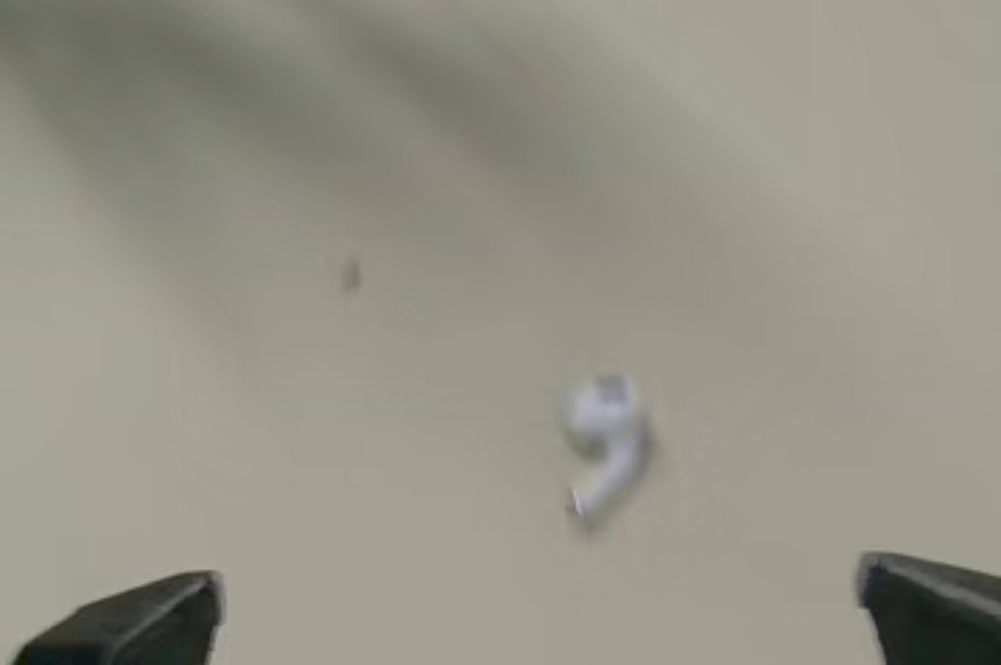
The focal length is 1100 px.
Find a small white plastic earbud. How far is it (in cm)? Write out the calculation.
Location: (605, 414)
Edges: (580, 451), (650, 449)
Span in pixels = sqrt((650 - 580)**2 + (451 - 449)**2) = 70 px
Real span ~ 1.5 cm
Distance from the camera = focal length * real span / span in pixels = 1100 * 1.5 / 70 = 23.6 cm
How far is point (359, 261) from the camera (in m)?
0.258
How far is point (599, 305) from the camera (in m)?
0.253
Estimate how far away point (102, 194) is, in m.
0.265
